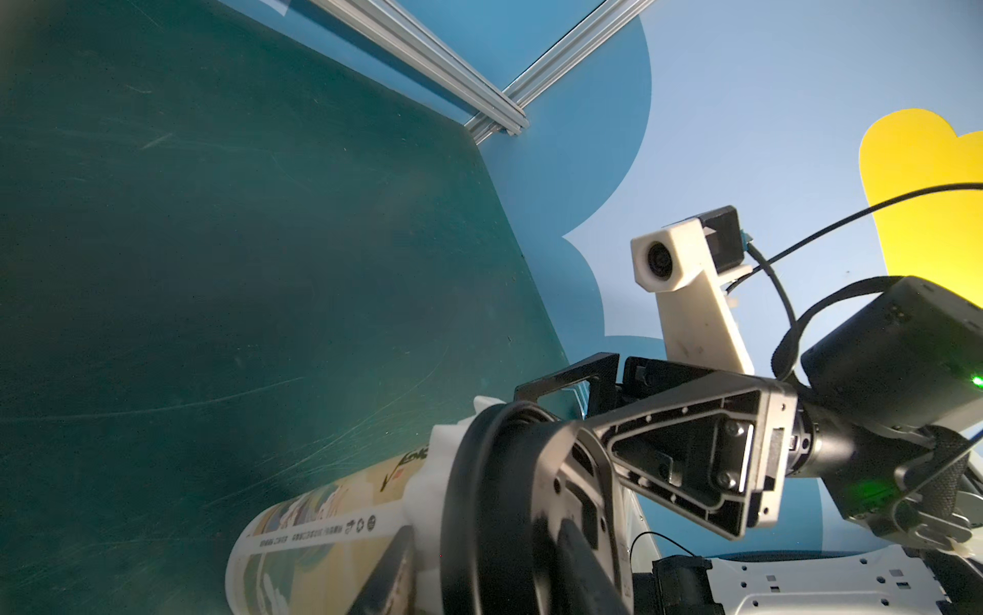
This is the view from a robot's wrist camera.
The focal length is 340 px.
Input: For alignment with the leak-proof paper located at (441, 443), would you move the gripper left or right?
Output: Left
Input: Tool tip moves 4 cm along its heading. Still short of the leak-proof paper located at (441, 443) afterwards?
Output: No
